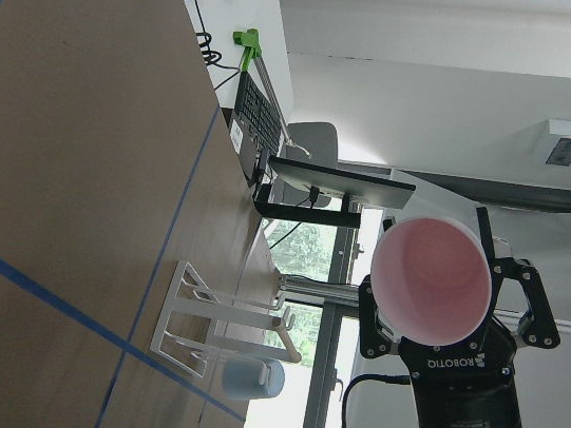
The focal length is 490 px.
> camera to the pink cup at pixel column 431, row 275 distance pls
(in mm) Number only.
412
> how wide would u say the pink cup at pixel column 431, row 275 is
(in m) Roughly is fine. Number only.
0.09
